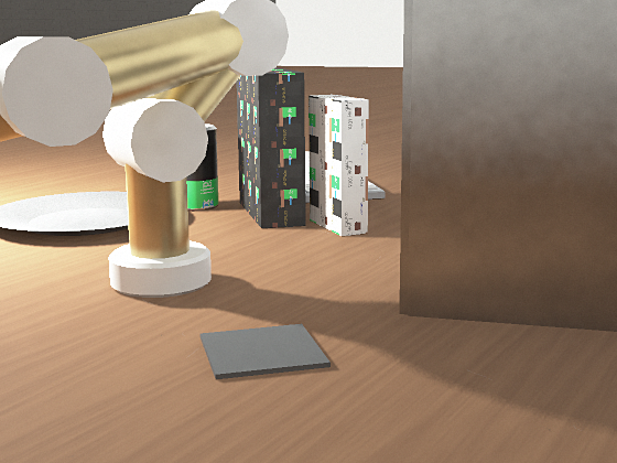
the tile at pixel (262, 351) depth: 67.0 centimeters
the plate at pixel (65, 214) depth: 117.8 centimeters
point (391, 223) depth: 112.4 centimeters
the box at pixel (272, 148) depth: 107.6 centimeters
point (360, 243) depth: 102.2 centimeters
point (518, 269) depth: 72.7 centimeters
distance between point (391, 223) and the box at pixel (272, 148): 19.3 centimeters
farther from viewpoint point (251, 128) vs point (228, 170): Point (228, 170)
